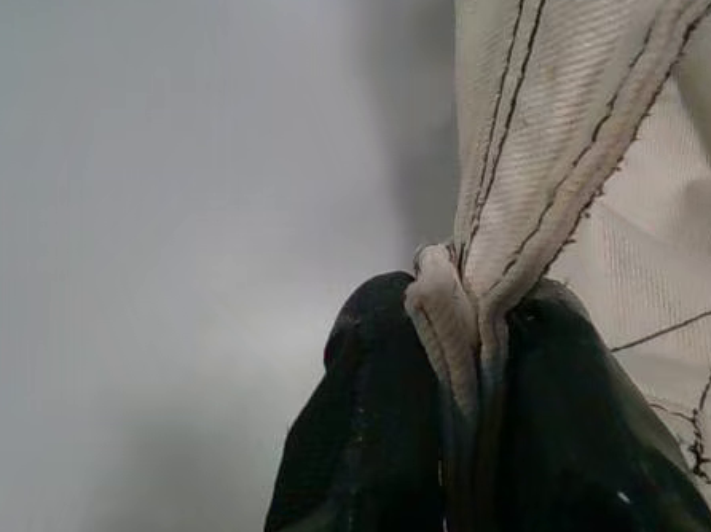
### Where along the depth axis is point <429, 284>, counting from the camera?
69 millimetres

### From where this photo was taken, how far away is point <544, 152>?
64 millimetres

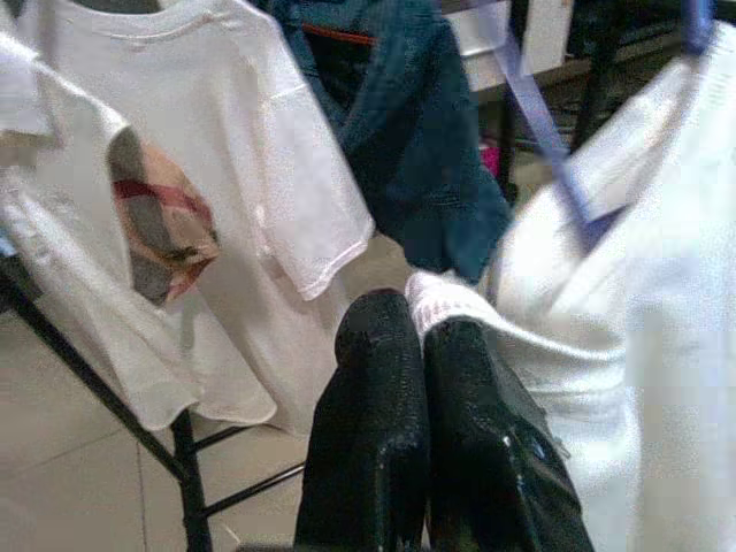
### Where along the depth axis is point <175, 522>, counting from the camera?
770 millimetres

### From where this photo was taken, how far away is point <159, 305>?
449 millimetres

